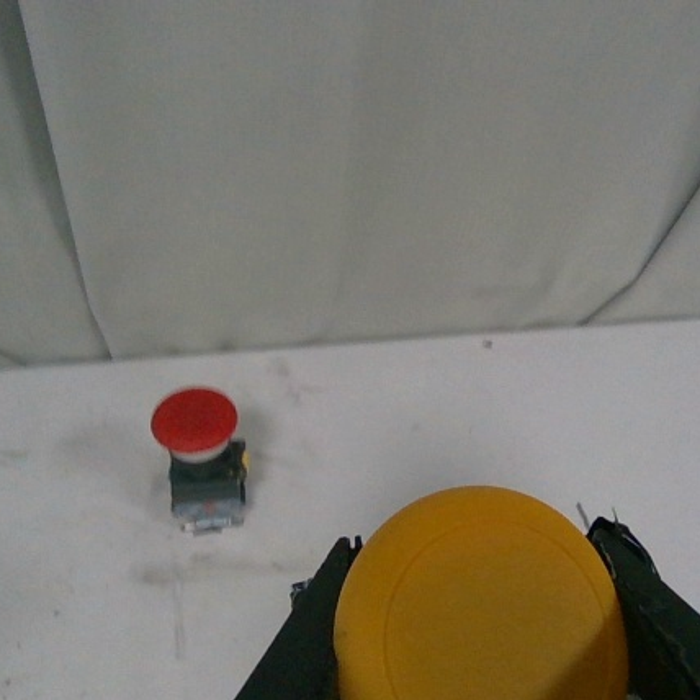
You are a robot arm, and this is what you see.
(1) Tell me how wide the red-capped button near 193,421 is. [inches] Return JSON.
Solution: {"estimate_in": 1.5}
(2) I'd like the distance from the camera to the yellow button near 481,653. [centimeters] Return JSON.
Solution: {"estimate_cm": 7.1}
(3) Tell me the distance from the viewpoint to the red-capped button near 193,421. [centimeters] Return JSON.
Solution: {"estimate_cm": 29.5}
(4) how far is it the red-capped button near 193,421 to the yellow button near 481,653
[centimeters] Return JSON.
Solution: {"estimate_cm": 24.6}
